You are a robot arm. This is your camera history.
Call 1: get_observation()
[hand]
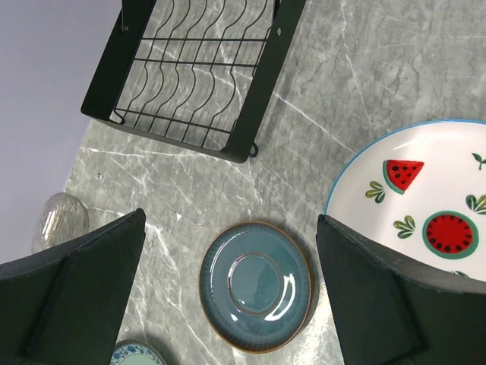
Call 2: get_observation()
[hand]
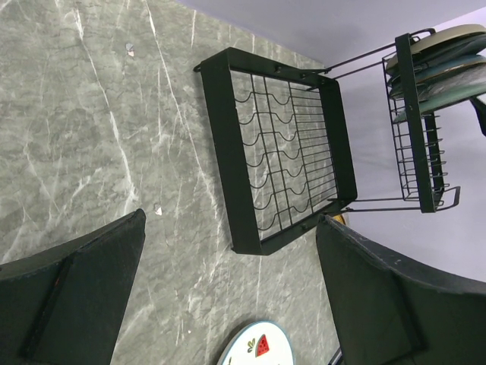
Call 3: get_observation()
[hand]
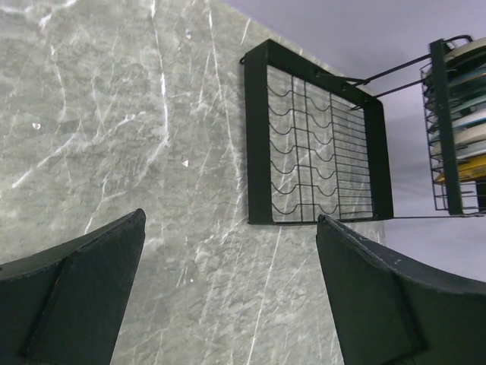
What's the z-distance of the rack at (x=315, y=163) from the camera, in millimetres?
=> 585 millimetres
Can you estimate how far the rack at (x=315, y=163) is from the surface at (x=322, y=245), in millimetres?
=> 465 millimetres
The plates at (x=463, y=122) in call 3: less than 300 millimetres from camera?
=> no
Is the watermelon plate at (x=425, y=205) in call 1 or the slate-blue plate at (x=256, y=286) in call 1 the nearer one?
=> the watermelon plate
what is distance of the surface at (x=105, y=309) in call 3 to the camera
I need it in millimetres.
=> 108 millimetres
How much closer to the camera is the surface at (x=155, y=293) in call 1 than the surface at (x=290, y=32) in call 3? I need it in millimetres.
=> 177 millimetres
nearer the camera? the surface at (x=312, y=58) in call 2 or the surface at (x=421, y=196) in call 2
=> the surface at (x=421, y=196) in call 2
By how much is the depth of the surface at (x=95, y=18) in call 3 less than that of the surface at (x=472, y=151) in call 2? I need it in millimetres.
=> 311 millimetres
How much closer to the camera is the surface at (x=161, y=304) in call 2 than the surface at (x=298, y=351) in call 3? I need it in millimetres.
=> 164 millimetres
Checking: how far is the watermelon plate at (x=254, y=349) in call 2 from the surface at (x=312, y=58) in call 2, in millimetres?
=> 662 millimetres
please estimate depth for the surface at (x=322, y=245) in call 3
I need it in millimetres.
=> 138 millimetres
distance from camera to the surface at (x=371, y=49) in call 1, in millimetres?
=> 335 millimetres
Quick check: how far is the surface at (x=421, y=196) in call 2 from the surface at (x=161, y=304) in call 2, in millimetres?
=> 392 millimetres
